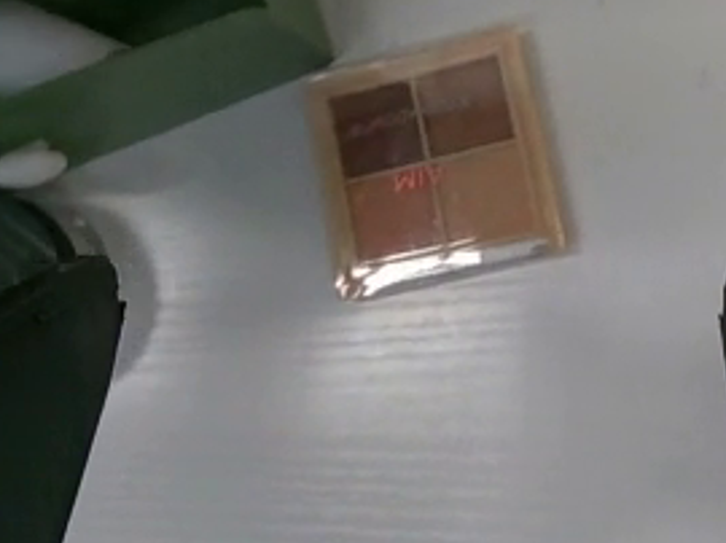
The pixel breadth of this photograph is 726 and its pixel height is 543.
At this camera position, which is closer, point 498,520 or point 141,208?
point 498,520

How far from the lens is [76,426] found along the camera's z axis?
0.463 ft

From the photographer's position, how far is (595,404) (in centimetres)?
29.4

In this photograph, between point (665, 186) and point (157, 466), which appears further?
point (157, 466)

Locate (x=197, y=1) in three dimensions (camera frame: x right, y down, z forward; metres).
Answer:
(-0.053, -0.087, 0.335)

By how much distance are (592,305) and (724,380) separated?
1.61 inches

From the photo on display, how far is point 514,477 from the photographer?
0.985 ft

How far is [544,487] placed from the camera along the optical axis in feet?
0.977

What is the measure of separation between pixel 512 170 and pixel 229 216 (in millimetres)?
90

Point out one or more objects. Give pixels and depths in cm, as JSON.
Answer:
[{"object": "palette", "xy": [436, 159], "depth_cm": 30.5}]

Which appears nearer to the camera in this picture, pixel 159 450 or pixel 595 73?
pixel 595 73

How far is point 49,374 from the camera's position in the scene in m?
0.131

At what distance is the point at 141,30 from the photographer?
34.1cm

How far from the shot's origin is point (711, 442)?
0.284m

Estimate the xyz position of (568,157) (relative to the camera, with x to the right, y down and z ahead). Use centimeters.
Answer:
(5.9, -3.3, 29.8)

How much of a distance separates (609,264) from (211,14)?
0.147 m

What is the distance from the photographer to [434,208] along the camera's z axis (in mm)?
305

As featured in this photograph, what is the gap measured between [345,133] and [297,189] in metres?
0.024
